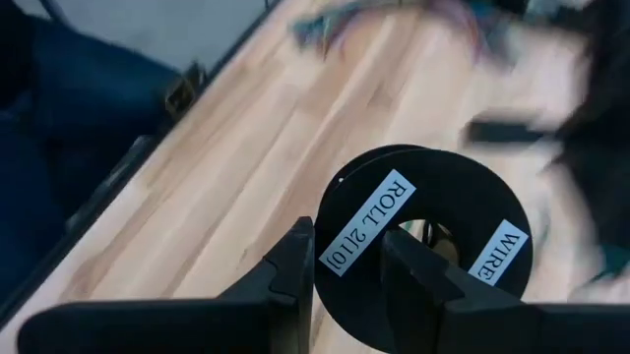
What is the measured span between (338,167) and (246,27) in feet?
1.023

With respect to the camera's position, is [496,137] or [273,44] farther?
[273,44]

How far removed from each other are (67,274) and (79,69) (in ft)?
1.741

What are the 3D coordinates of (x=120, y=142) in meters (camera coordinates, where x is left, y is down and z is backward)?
(0.482, -0.090, -0.777)

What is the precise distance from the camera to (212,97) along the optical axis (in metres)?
0.479

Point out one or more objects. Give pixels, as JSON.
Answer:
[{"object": "black wire reel", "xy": [457, 196]}]

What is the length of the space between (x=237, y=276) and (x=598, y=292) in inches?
16.13

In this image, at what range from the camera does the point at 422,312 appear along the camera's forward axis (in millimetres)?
66

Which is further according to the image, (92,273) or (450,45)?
(450,45)

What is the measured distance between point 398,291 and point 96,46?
897 millimetres

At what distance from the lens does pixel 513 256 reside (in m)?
0.106

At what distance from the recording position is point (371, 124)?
458 millimetres

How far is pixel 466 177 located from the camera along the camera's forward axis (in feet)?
0.348

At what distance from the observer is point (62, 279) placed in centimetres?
36.2

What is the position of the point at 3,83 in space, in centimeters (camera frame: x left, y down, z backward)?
(60.7, -18.6, -61.3)

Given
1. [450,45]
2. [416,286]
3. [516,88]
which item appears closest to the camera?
[416,286]

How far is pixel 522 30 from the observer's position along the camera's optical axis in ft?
1.775

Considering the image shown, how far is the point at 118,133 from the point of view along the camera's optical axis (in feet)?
2.458
